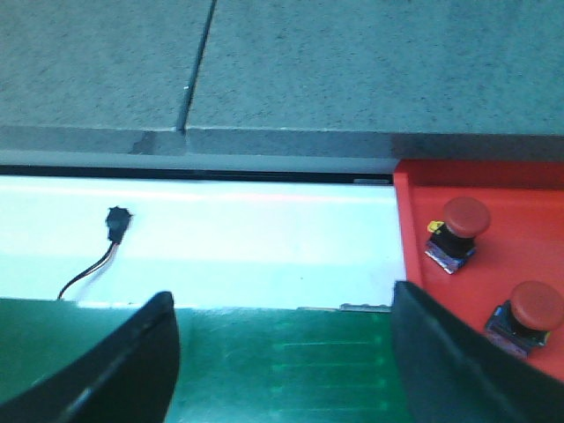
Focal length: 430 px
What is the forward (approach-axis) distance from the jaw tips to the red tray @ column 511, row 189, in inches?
13.6 inches
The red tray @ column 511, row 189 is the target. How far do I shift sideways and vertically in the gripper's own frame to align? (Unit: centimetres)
24.2 centimetres right, 8.0 centimetres down
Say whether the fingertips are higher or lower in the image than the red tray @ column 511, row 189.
lower
